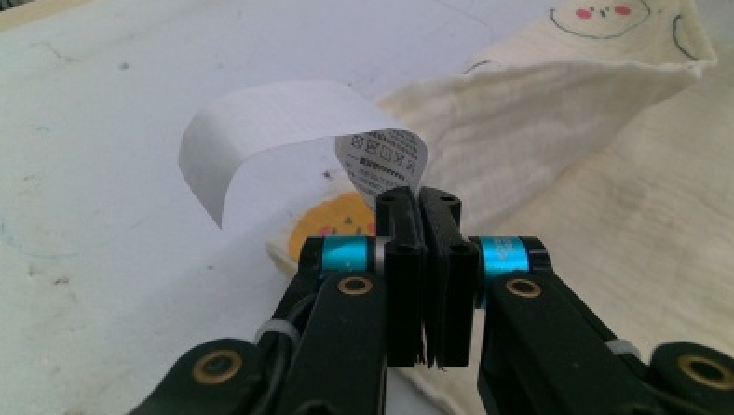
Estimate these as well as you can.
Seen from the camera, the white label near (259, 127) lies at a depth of 10.6 cm.
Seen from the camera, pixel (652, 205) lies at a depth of 17.9 cm.
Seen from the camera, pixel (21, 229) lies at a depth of 17.5 cm.
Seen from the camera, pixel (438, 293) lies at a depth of 8.1 cm.
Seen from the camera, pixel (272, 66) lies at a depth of 24.3 cm.
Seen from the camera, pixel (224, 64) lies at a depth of 24.5 cm.
